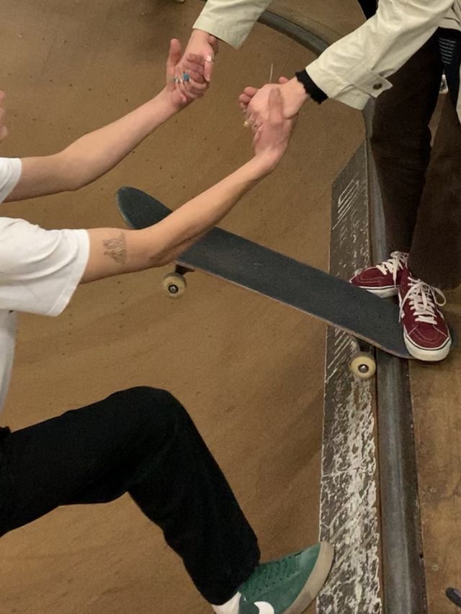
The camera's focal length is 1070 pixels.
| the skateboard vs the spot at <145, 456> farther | The skateboard. |
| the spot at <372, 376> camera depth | 8 ft. |
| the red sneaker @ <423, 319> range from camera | 8 ft. |
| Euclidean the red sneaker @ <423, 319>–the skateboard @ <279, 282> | 1 ft. |
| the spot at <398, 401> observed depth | 7 ft. |
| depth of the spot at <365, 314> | 8 ft. |
